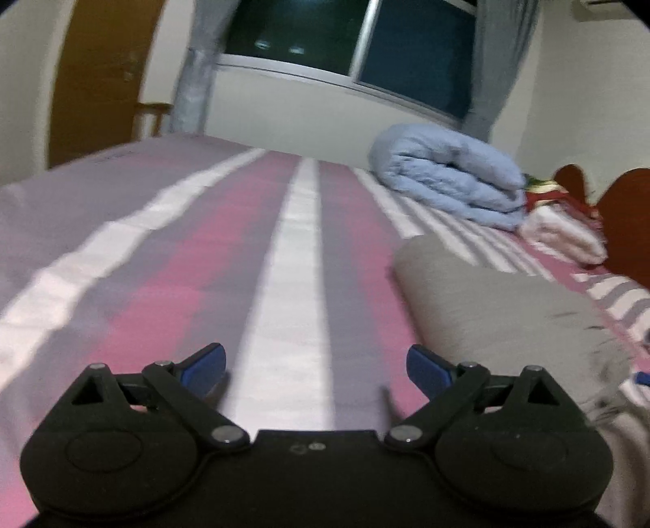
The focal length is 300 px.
Estimate the true distance between the spot at (x=336, y=327) and the spot at (x=198, y=137).
They're about 118.2 centimeters apart.

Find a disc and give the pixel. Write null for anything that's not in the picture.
null

What distance is the rolled light-blue duvet from the camera at? Write null for anything that's not in the picture.
Estimated at 90.3 centimeters.

